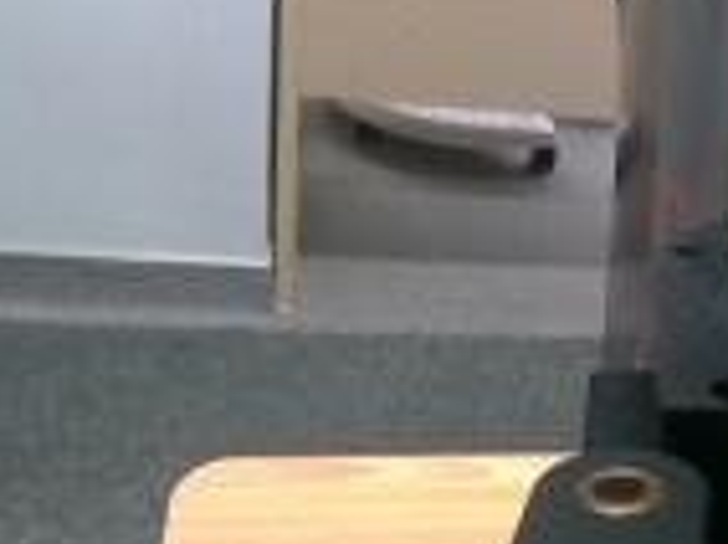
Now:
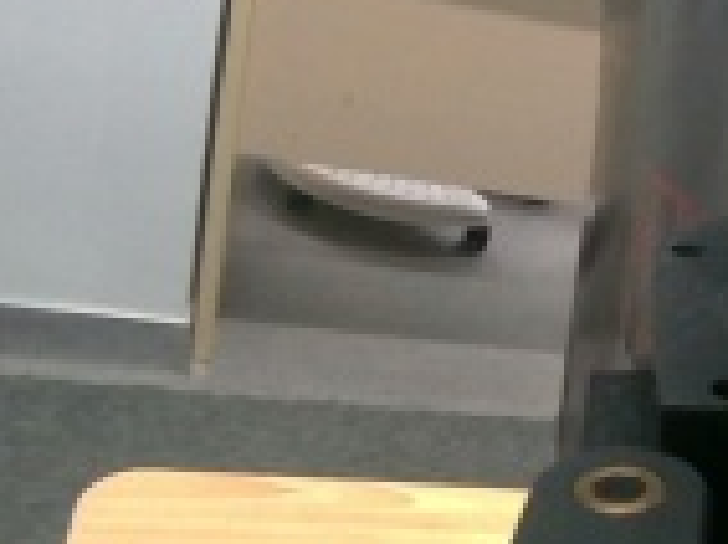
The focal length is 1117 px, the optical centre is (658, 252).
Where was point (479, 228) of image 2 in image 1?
[545, 149]
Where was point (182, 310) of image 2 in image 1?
[262, 253]
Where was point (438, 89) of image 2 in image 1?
[494, 18]
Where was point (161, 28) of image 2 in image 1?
out of view
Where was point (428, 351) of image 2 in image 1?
[503, 277]
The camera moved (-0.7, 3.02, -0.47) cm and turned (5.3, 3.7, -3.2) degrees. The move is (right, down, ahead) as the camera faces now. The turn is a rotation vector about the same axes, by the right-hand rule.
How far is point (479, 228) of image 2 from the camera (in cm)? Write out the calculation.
Match in image 1: (545, 149)
Lens distortion: small
Without the rotation = (545, 149) rotated by (-5.3, -3.7, 3.2) degrees = (475, 244)
Disparity in y = 244 − 228 = 16 px
Pixels from centre = 244 − 252 = -8 px
Depth = (focal length × move down − pixels from centre × move ahead) ÷ disparity = (1117 × 3.02 − (-8) × (-0.47)) ÷ 16 = (3373.34 − 3.76) ÷ 16 = 3369.58 ÷ 16 = 210.6 cm
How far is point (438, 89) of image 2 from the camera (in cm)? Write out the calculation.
Match in image 1: (494, 18)
Lens distortion: small
Without the rotation = (494, 18) rotated by (-5.3, -3.7, 3.2) degrees = (433, 111)
Disparity in y = 111 − 89 = 22 px
Pixels from centre = 111 − 252 = -141 px
Depth = (focal length × move down − pixels from centre × move ahead) ÷ disparity = (1117 × 3.02 − (-141) × (-0.47)) ÷ 22 = (3373.34 − 66.27) ÷ 22 = 3307.07 ÷ 22 = 150.3 cm
